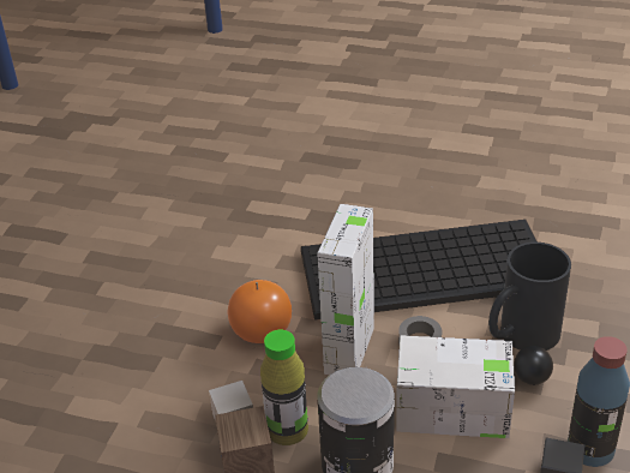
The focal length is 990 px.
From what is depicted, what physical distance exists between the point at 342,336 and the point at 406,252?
0.220 m

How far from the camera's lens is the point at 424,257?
1.249 meters

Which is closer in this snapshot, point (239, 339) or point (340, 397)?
point (340, 397)

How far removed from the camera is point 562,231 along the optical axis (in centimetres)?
130.5

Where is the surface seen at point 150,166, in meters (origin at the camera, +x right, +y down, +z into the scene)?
(-0.244, -0.104, 1.468)

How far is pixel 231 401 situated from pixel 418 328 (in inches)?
9.83

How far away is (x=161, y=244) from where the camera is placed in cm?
132.1

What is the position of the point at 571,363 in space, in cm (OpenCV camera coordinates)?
(29.0, 14.3, 111.9)

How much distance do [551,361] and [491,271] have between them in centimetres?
17.6

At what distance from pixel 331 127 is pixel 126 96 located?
0.358 m

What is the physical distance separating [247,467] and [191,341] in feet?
0.722

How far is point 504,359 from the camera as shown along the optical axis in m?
1.028

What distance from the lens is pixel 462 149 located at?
1.466 metres

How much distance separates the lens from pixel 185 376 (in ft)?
3.705

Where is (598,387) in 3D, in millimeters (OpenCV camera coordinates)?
(269, 143, 942)

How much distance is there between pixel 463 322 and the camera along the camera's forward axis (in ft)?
3.866

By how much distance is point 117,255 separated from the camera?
1307 mm

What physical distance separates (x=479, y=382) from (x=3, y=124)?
3.084 ft

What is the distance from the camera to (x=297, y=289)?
1237mm
